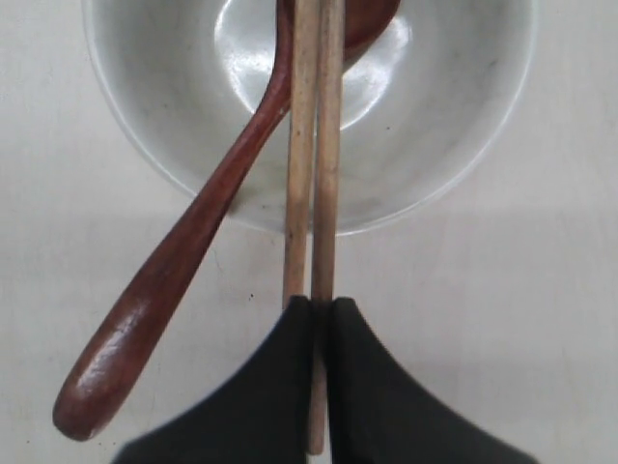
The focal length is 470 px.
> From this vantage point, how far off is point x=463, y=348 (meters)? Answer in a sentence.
The z-distance from the camera to point x=463, y=348 is 0.21 meters.
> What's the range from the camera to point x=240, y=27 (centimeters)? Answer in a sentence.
The estimated depth of point x=240, y=27 from the camera is 18 centimeters.
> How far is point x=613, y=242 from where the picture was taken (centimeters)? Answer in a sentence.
Point x=613, y=242 has a depth from the camera of 20 centimeters.
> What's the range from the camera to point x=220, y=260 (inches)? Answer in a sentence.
The distance between the lens and point x=220, y=260 is 8 inches.
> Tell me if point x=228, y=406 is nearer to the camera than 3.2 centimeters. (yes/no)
no
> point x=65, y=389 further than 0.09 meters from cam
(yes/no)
yes
